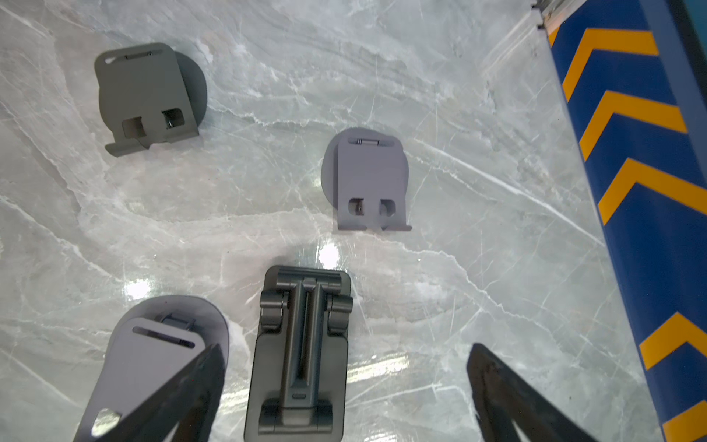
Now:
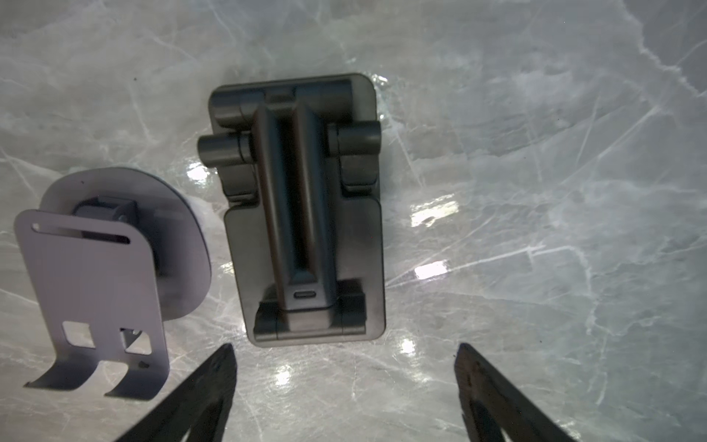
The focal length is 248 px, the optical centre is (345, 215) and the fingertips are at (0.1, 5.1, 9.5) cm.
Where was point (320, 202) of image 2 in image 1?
[317, 337]
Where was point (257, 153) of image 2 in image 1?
[291, 304]
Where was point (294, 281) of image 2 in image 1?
[294, 386]
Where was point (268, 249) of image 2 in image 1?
[282, 362]
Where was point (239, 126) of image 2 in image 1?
[284, 289]
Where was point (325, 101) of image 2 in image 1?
[330, 286]
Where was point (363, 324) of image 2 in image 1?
[331, 425]
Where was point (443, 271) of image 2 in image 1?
[382, 397]
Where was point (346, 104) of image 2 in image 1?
[338, 288]
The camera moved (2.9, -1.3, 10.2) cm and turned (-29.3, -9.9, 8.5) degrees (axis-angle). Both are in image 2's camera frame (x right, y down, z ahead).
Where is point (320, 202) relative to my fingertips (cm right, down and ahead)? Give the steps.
Match in image 1: (317, 337)
Lens distortion: small
Without the rotation = (317, 337) rotated by (29.3, 9.9, -8.5) degrees = (369, 201)
Shift in x = 369 - 320 = 49 px
Pixels from centre = 369 - 345 = 24 px
Depth = (focal length · move right - pixels from centre · move ahead) / shift = (248 · 2.9 - 24 · 10.2) / 49 = (719.2 - 244.8) / 49 = 474.4 / 49 = 9.7 cm
Right of the camera = (x - centre x) · depth / focal length = (320 - 345) · 9.7 / 248 = -1.0 cm
Down from the camera = (y - centre y) · depth / focal length = (202 - 215) · 9.7 / 248 = -0.5 cm
Offset = (right, down, depth) - fingertips = (-1.0, -0.5, 9.7) - (0.1, 5.1, 9.5) = (-1.1, -5.6, 0.2) cm
Is that point where the fingertips would close? no
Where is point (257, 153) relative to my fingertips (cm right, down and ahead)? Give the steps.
Match in image 1: (291, 304)
Lens distortion: small
Without the rotation = (291, 304) rotated by (29.3, 9.9, -8.5) degrees = (341, 176)
Shift in x = 341 - 257 = 84 px
Pixels from centre = 341 - 345 = -4 px
Depth = (focal length · move right - pixels from centre · move ahead) / shift = (248 · 2.9 - (-4) · 10.2) / 84 = (719.2 - (-40.8)) / 84 = 760 / 84 = 9.0 cm
Right of the camera ≈ -3.2 cm
Down from the camera ≈ -2.1 cm
Offset = (right, down, depth) - fingertips = (-3.2, -2.1, 9.0) - (0.1, 5.1, 9.5) = (-3.3, -7.2, -0.5) cm
Is that point where the fingertips would close? no
